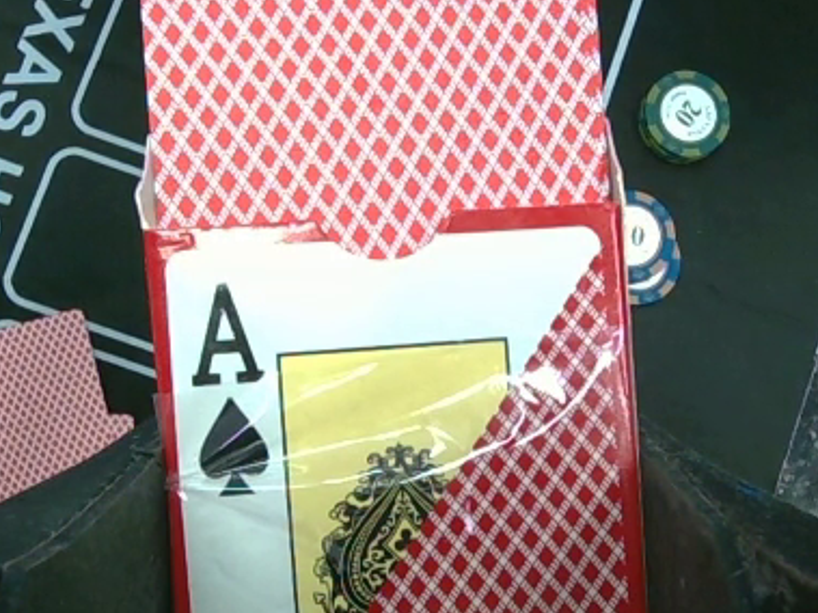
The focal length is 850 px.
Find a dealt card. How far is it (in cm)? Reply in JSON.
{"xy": [18, 409], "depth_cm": 35.0}
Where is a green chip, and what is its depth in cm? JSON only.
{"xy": [683, 115], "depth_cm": 37.8}
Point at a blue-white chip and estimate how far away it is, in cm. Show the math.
Pixel: (648, 247)
Edge pixels: (649, 195), (656, 301)
Span in the image = sqrt((656 - 649)^2 + (301 - 195)^2) = 106 px
Actual span ≈ 4.7 cm
Distance = focal length * actual span / span in the image = 850 * 4.7 / 106 = 37.7 cm
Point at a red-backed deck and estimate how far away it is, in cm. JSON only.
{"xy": [352, 31], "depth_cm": 11.9}
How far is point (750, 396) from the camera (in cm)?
38.4
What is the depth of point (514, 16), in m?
0.121
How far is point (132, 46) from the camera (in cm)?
36.7
